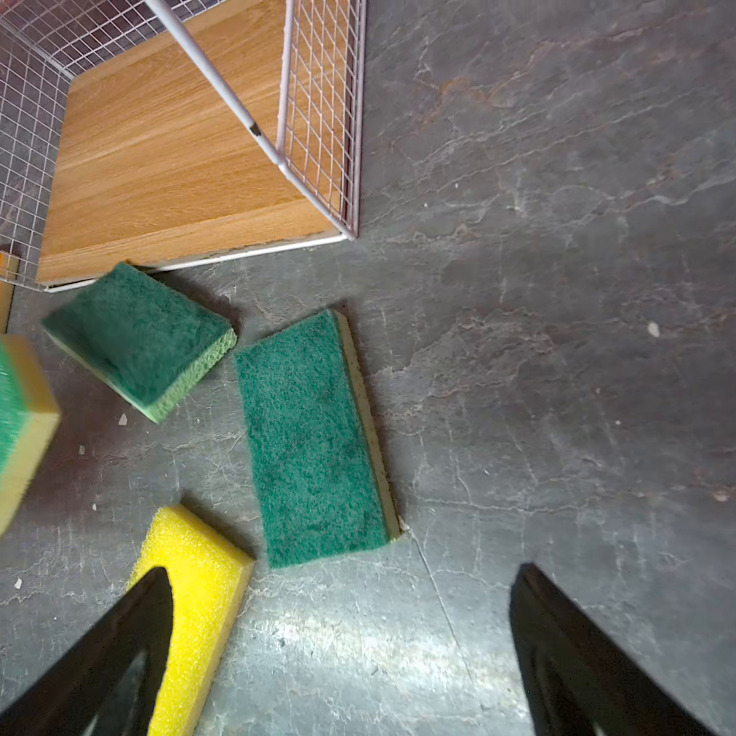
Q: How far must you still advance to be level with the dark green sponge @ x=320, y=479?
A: 10.3 cm
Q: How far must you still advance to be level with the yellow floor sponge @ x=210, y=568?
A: 9.9 cm
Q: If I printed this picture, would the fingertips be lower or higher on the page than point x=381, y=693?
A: Higher
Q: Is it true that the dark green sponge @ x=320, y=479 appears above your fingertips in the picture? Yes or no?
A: Yes
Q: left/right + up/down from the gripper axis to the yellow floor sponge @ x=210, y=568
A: Left: 6.9 cm, down: 11.9 cm
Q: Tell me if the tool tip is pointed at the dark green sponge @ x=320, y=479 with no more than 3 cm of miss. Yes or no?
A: No
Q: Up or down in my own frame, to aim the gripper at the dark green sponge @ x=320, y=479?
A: Down
